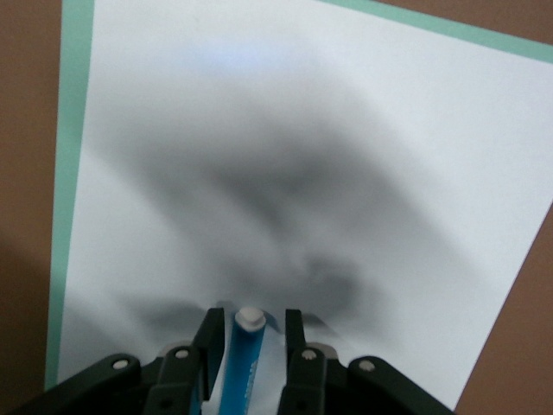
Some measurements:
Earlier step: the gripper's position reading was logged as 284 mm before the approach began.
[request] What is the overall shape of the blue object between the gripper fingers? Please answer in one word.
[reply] Cylindrical
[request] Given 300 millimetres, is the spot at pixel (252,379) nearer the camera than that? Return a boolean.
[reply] true
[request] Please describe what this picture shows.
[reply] A black two-fingered gripper is positioned around a blue, pen-like object with a pale end, above a white sheet with green along two edges on a brown surface.
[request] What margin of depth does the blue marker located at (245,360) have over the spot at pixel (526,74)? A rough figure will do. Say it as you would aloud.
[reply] twenty-seven millimetres
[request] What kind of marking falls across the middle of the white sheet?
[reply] Blurry grey shadows
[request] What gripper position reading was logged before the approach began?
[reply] The logged gripper position reading was 284 mm.
